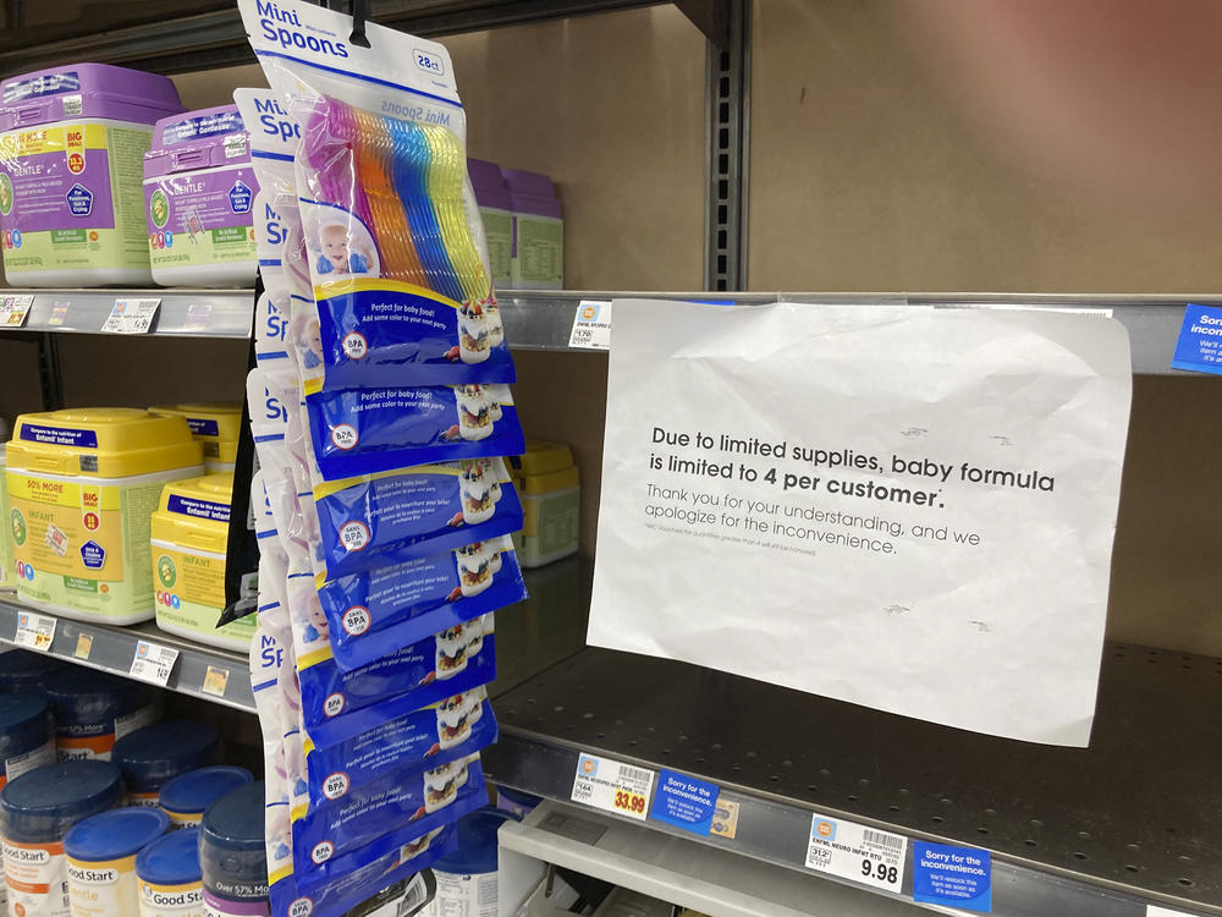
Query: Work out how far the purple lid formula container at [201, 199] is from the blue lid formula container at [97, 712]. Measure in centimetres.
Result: Straight line: 58.2 cm.
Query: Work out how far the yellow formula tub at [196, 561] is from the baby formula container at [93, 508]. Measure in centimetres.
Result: Straight line: 11.7 cm.
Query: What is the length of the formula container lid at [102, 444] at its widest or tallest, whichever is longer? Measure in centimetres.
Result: Around 16.8 cm, longest side.
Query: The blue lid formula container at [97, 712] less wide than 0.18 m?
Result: Yes
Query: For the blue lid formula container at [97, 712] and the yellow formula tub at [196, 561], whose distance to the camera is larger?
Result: the blue lid formula container
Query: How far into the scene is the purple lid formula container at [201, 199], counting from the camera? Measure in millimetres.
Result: About 997 mm from the camera.
